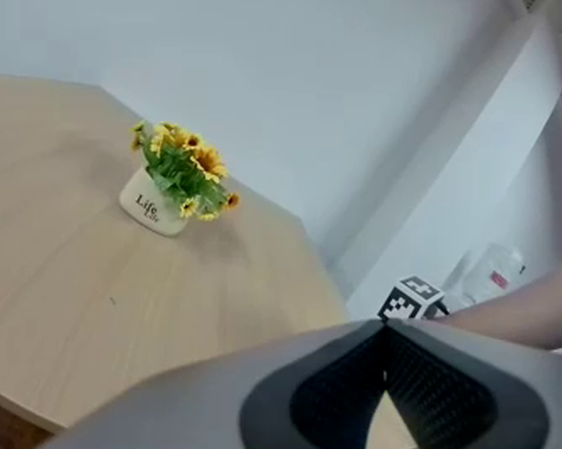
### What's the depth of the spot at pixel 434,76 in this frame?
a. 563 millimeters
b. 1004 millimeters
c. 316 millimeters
b

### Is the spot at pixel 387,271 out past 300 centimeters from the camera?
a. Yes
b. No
b

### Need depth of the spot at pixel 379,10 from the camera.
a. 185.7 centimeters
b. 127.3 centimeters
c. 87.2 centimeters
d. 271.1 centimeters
c

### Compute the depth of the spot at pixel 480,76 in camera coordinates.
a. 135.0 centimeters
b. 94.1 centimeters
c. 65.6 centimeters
b

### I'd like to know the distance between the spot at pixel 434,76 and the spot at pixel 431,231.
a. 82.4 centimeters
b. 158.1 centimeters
a

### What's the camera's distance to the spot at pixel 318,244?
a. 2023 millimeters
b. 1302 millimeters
b

